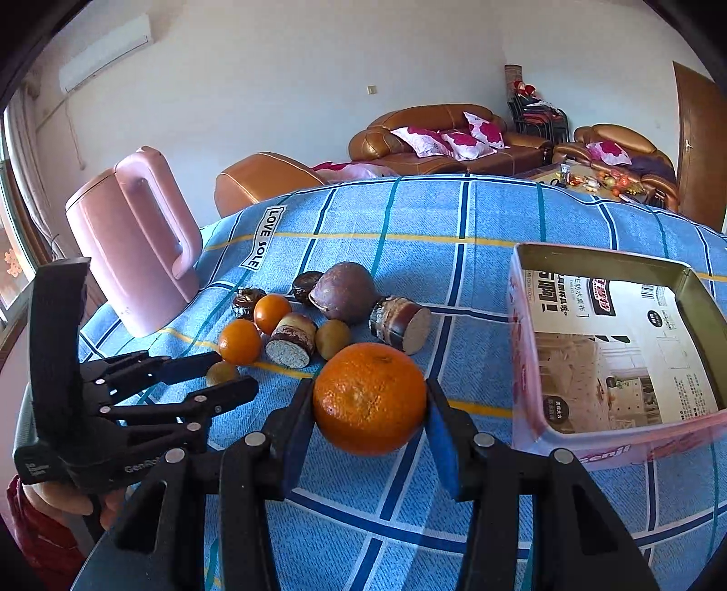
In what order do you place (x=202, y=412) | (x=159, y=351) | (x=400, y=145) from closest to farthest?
(x=202, y=412), (x=159, y=351), (x=400, y=145)

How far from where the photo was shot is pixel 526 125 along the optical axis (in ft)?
8.248

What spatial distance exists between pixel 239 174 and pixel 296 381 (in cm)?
113.0

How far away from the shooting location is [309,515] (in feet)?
0.380

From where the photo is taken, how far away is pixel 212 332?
0.248 metres

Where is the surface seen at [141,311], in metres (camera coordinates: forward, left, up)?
(0.268, 0.283, 0.002)

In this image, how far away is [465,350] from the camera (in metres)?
0.179

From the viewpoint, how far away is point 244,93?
1.483 m

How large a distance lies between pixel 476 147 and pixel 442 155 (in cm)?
44.9

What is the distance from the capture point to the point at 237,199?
1076mm

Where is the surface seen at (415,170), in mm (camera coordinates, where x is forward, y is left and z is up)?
(1676, -325, 954)

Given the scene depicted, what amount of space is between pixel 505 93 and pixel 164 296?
443.3 cm

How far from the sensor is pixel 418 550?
0.092 meters

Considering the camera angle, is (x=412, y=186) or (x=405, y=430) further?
(x=412, y=186)

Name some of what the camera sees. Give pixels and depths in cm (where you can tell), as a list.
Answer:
- box (605,428)
- orange (370,398): 9.5 cm

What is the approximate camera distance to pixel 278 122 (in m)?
1.757

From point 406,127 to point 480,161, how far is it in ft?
2.277

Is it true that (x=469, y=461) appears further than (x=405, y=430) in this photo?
No
